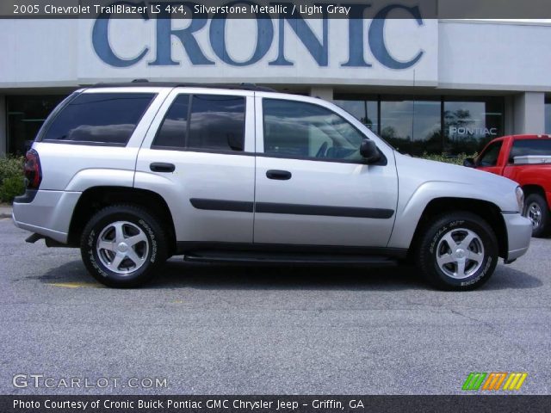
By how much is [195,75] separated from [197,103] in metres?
11.3

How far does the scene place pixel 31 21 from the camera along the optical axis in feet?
56.6

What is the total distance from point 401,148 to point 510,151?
8.89m

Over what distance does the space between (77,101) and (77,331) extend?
2523 millimetres

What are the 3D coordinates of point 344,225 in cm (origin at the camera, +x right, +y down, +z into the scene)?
(68, 19, 543)

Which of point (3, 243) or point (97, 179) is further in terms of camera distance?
point (3, 243)

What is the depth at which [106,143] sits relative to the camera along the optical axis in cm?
551

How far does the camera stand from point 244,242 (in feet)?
18.0

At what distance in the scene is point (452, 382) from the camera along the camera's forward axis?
11.5ft

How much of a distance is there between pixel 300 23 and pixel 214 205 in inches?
489

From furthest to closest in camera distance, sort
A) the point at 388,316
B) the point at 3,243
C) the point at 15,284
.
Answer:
the point at 3,243, the point at 15,284, the point at 388,316

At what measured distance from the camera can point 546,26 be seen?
17484 millimetres

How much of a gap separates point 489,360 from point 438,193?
2.01 meters

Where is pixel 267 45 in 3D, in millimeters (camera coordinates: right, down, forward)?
(-243, -4787, 16453)

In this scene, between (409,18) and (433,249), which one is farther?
(409,18)

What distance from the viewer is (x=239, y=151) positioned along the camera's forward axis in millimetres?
5449

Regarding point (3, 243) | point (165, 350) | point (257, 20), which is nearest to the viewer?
point (165, 350)

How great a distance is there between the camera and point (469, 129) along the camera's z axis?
63.3 ft

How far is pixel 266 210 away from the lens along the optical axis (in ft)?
17.6

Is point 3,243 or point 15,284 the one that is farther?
point 3,243

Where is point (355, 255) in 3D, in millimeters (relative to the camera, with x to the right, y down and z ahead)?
(812, 491, 5598)

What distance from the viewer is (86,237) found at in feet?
17.8

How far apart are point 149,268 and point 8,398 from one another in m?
2.36
